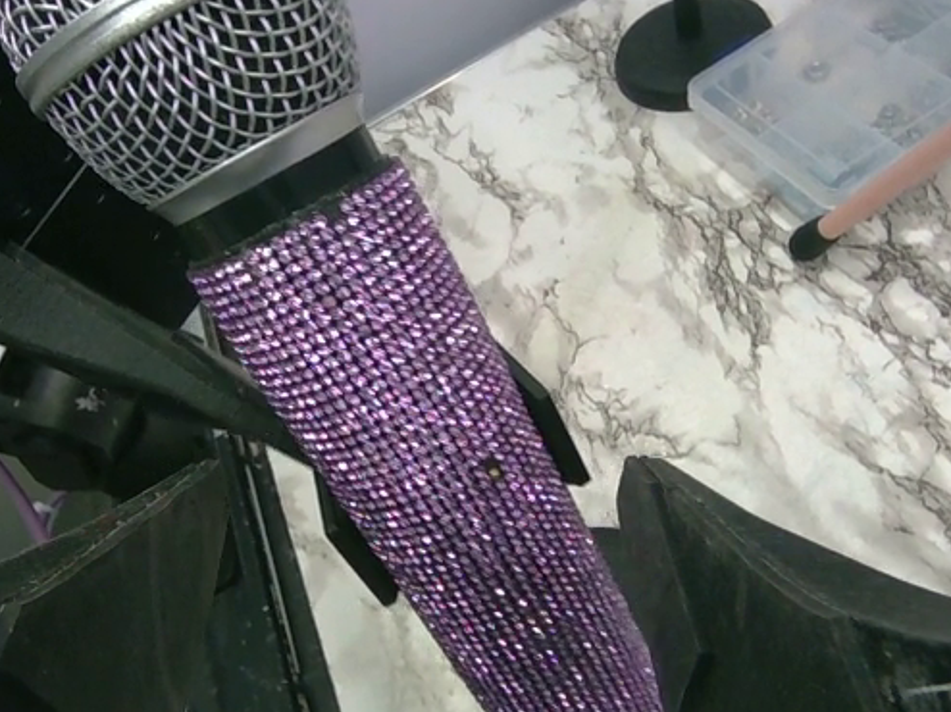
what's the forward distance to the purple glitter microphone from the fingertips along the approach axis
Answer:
Roughly 1.6 cm.
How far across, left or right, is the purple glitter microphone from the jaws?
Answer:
3.1 cm left.
